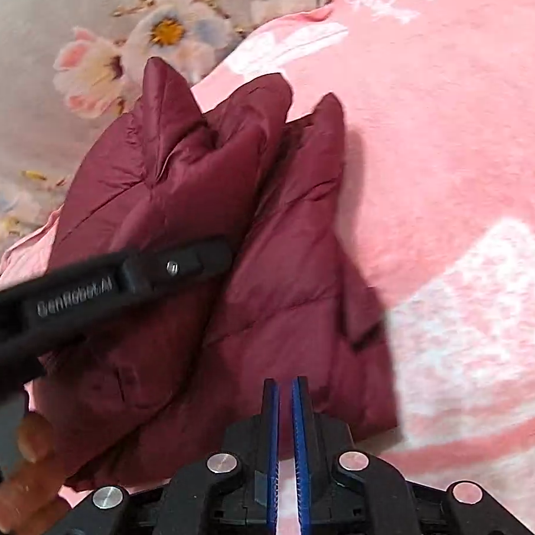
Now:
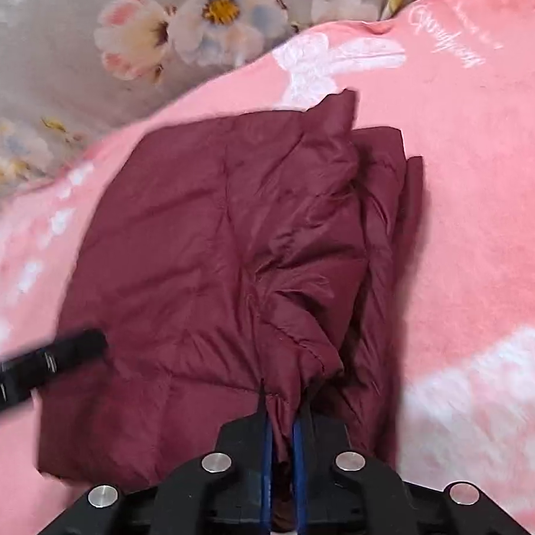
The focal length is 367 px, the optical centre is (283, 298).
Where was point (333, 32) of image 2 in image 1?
[277, 28]
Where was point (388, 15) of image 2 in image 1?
[326, 0]
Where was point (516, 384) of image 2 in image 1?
[504, 275]
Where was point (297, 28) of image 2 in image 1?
[243, 33]
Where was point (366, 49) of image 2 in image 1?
[310, 35]
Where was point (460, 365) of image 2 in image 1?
[439, 272]
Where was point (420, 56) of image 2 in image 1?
[360, 28]
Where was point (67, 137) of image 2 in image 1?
[49, 185]
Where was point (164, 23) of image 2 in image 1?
[116, 57]
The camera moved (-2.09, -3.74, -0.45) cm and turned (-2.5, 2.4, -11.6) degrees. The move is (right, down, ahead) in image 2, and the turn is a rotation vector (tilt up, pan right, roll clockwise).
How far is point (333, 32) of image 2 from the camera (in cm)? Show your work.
Same point in image 1: (277, 28)
Lens distortion: too large to triangulate
Estimated depth ≈ 52.8 cm
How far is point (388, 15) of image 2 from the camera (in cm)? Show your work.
Same point in image 1: (326, 0)
Lens distortion: too large to triangulate
Estimated depth ≈ 50.0 cm
